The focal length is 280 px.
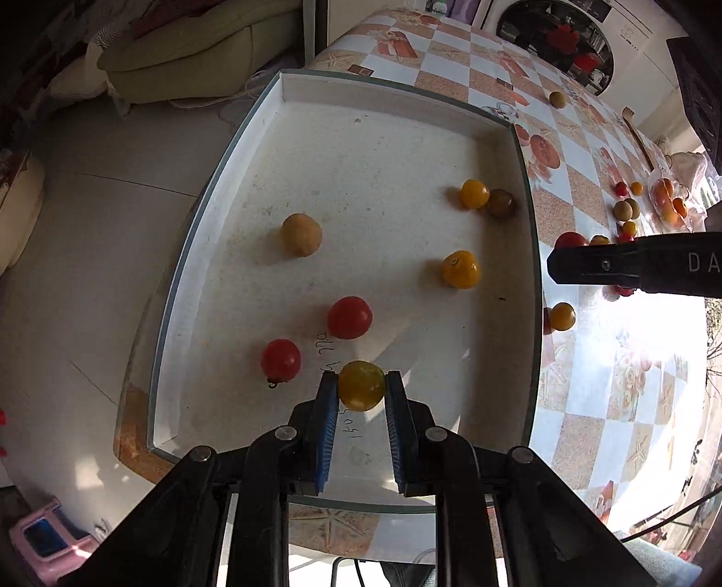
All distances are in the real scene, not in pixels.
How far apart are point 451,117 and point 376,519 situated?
312 millimetres

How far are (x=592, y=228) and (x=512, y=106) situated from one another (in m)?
0.175

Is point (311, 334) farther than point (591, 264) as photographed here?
Yes

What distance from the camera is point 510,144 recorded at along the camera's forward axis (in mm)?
195

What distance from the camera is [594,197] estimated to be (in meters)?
0.227

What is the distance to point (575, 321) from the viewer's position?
0.184 m

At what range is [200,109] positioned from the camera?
933 mm

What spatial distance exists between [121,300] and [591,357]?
3.707 ft

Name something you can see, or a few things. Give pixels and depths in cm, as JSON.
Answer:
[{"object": "white tray", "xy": [286, 93], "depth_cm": 20.1}, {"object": "orange-yellow tomato", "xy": [460, 269], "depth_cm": 15.8}, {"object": "tan fruit", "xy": [301, 234], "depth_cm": 15.1}, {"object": "yellow-green tomato", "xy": [362, 385], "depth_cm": 10.9}]

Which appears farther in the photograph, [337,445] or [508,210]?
[508,210]

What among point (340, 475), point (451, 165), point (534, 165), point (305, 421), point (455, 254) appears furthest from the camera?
point (534, 165)

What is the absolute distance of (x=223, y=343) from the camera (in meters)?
0.152

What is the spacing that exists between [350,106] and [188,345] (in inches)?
9.03

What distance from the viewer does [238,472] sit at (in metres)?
0.063

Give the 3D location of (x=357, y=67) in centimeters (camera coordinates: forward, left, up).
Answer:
(23.8, 0.4, 24.8)

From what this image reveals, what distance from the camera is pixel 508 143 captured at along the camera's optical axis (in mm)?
197

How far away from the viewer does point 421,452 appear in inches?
2.89

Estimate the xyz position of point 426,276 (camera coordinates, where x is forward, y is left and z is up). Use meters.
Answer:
(0.175, -0.041, 0.011)
